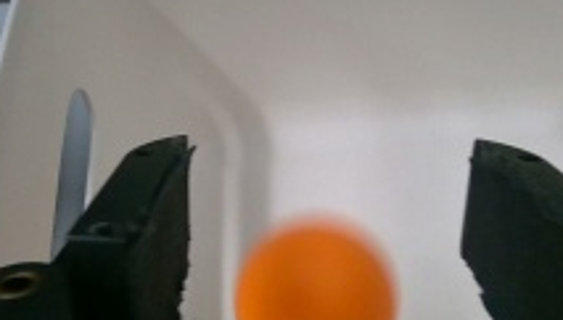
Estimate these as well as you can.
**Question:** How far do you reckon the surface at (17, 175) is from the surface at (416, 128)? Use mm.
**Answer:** 204 millimetres.

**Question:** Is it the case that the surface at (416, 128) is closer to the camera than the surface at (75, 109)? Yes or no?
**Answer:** No.

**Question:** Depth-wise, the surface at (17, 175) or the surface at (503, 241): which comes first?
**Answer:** The surface at (503, 241).

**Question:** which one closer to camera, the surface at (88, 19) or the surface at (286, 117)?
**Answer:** The surface at (88, 19).

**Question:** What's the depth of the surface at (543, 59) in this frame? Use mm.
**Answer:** 271 millimetres.

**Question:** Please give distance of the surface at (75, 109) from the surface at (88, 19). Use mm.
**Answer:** 30 millimetres.

